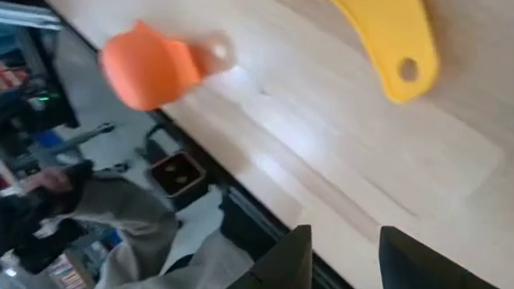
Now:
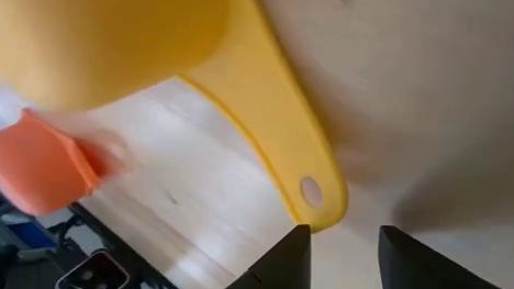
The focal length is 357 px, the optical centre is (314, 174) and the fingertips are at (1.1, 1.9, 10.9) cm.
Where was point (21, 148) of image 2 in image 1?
[135, 51]
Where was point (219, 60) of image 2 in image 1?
out of view
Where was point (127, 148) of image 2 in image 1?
[232, 48]
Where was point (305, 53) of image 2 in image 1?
out of view
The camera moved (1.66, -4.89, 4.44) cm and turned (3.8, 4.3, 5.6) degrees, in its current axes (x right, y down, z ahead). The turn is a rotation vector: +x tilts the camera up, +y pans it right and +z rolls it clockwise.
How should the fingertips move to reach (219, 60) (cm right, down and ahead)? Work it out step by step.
In image 1: out of view, so can't triangulate
Estimated depth ≈ 11.1 cm
Right of the camera = (x - centre x) * depth / focal length = (219 - 314) * 11.1 / 357 = -3.0 cm
Down from the camera = (y - centre y) * depth / focal length = (60 - 174) * 11.1 / 357 = -3.5 cm
Offset = (right, down, depth) - fingertips = (-3.0, -3.5, 11.1) - (1.1, 1.9, 10.9) = (-4.1, -5.4, 0.2) cm
Between the fingers? no
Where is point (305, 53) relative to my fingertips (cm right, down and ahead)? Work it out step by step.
In image 1: out of view, so can't triangulate
Estimated depth ≈ 9.8 cm
Right of the camera = (x - centre x) * depth / focal length = (305 - 314) * 9.8 / 357 = -0.2 cm
Down from the camera = (y - centre y) * depth / focal length = (53 - 174) * 9.8 / 357 = -3.3 cm
Offset = (right, down, depth) - fingertips = (-0.2, -3.3, 9.8) - (1.1, 1.9, 10.9) = (-1.3, -5.2, -1.1) cm
Between the fingers? no
